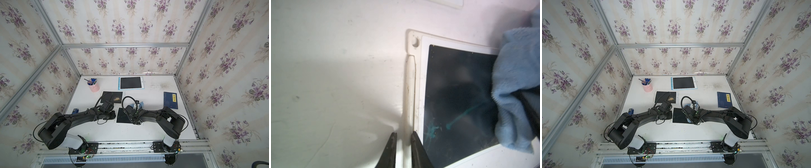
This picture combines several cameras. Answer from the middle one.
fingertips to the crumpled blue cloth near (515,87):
14.4 centimetres.
